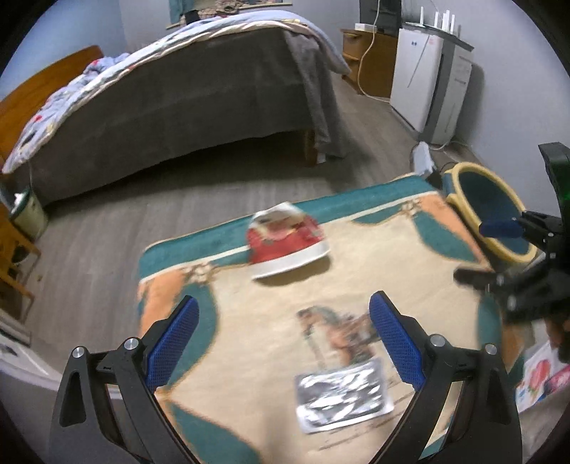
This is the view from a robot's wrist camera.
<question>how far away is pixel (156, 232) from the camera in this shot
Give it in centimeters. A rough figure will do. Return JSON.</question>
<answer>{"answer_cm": 61}</answer>
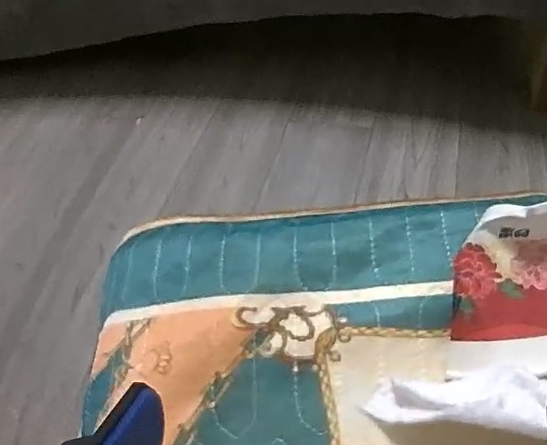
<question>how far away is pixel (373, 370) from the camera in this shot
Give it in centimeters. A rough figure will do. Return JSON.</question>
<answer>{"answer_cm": 21}</answer>
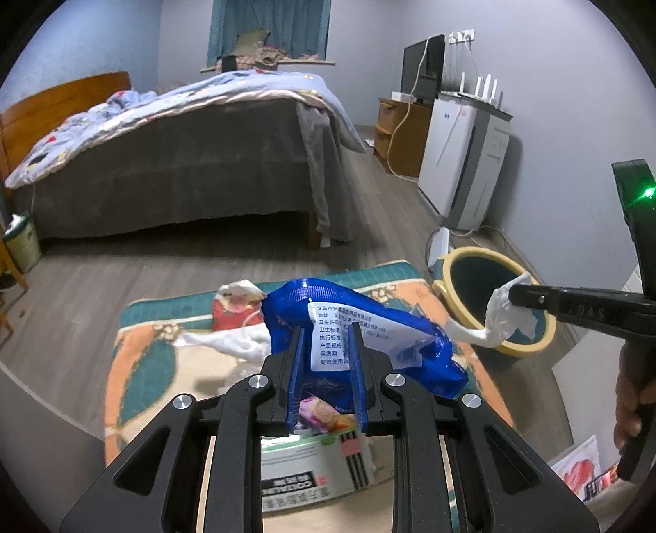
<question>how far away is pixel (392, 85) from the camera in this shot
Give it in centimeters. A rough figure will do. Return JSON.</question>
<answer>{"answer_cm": 235}</answer>
